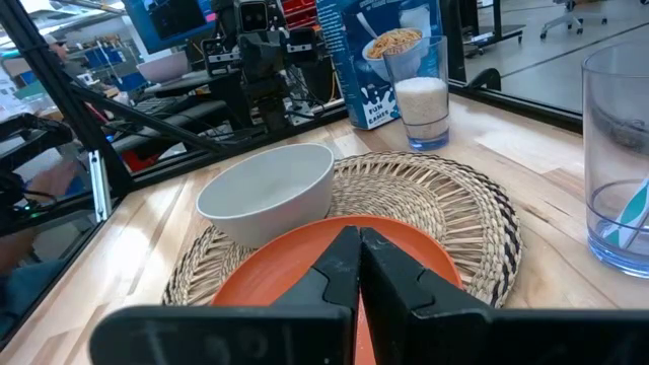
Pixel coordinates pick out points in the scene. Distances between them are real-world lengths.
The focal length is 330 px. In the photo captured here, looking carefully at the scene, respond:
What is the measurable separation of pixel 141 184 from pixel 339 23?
1.831 feet

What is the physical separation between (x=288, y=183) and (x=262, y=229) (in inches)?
5.74

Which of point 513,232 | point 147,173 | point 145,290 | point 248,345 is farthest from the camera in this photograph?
point 147,173

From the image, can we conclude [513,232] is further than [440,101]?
No

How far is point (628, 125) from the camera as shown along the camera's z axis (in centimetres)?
19.1

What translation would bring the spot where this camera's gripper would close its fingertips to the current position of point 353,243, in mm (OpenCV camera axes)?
(-4, -3, -20)

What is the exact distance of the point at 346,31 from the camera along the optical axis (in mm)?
543

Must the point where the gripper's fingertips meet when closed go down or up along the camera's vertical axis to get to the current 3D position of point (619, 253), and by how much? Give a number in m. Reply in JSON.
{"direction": "down", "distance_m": 0.031}

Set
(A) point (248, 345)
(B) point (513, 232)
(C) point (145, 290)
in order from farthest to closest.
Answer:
1. (C) point (145, 290)
2. (B) point (513, 232)
3. (A) point (248, 345)

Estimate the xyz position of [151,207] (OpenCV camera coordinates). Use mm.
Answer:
(-339, 42, 624)

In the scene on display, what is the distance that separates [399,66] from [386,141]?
141mm

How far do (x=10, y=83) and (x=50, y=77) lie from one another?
261.9 cm

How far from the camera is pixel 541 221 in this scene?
0.296 m

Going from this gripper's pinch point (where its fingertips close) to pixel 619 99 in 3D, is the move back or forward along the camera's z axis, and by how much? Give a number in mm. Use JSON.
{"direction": "forward", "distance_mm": 76}

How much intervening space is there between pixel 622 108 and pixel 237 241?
0.337 metres

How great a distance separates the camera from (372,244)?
0.293ft

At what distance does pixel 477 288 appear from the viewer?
0.251m

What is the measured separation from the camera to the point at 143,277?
41.5cm

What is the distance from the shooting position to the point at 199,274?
37.9cm

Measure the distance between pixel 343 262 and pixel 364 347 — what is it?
0.575 feet

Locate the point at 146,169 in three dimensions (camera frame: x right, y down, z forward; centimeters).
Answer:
(-44.6, -3.8, 79.8)

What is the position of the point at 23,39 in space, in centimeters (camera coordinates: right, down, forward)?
(-52.3, -25.1, 55.9)

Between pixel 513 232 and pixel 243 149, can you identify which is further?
pixel 243 149

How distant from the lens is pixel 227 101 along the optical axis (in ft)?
3.771

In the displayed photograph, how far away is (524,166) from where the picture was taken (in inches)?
14.78

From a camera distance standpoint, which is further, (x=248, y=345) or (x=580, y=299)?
(x=580, y=299)

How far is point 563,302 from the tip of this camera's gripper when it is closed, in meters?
0.201
